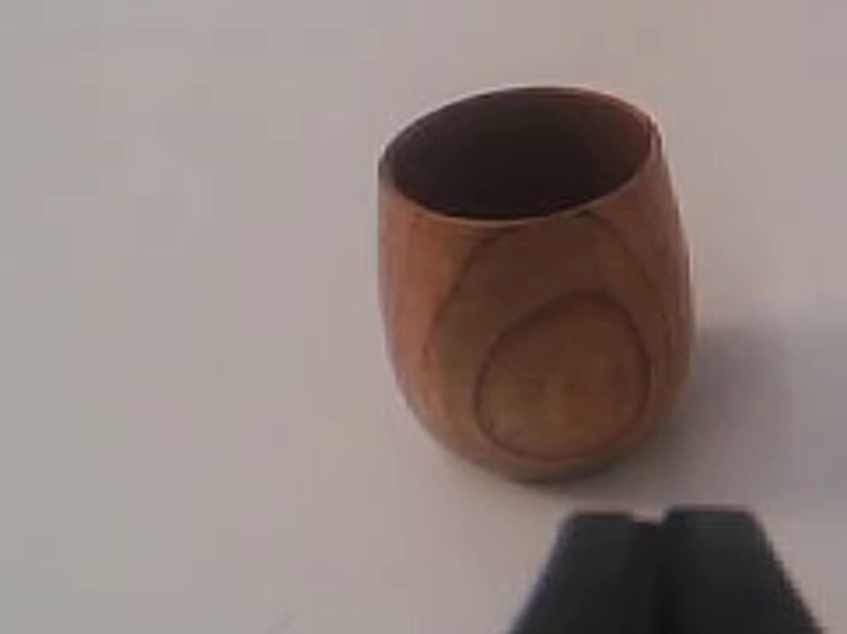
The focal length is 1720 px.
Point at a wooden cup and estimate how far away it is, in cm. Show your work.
Pixel: (530, 281)
Edges: (515, 88), (555, 482)
Size in pixels = √((555 - 515)² + (482 - 88)²) = 396 px
True size ≈ 9.4 cm
Depth = focal length · true size / size in pixels = 1720 · 9.4 / 396 = 40.8 cm
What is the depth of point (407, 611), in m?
0.38
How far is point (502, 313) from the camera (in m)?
0.38
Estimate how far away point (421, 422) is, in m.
0.41
